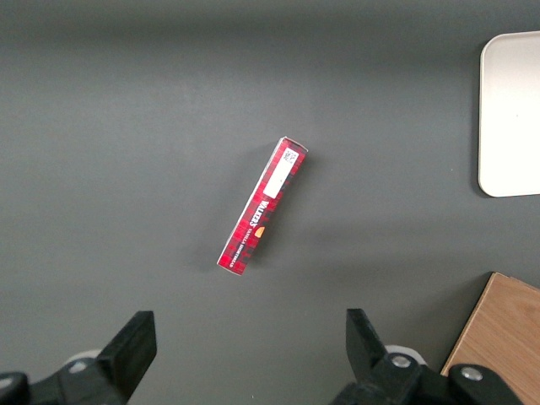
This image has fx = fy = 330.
**Question:** Find the red box and give the pixel. (Use 'none' if it's out of view.)
**Answer:** (263, 207)

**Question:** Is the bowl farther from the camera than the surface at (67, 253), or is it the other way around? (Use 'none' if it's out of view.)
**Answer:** none

